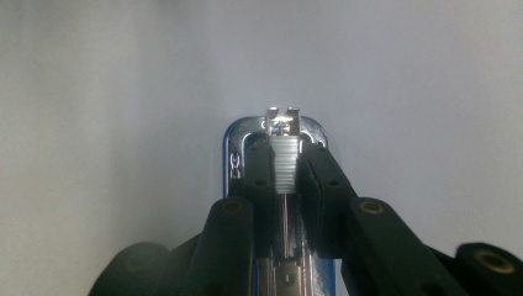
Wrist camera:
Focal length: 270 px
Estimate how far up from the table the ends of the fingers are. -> approx. 4.0 cm
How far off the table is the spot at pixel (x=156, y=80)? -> approx. 0.0 cm
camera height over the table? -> approx. 15.1 cm
